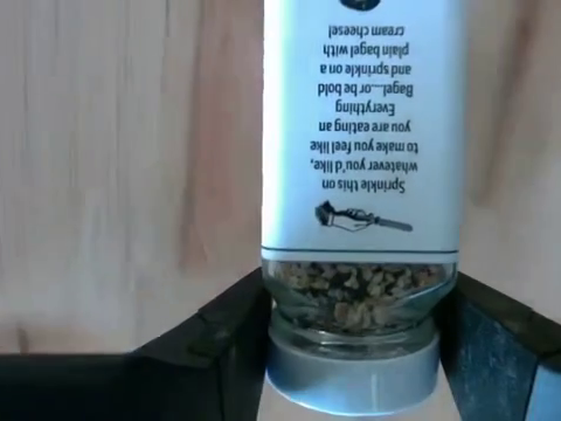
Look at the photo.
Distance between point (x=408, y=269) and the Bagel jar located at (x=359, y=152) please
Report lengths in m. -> 0.025 m
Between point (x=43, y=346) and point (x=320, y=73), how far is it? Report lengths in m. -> 0.134 m
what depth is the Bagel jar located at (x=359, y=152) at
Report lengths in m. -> 0.073 m
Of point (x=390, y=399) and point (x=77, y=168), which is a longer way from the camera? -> point (x=77, y=168)
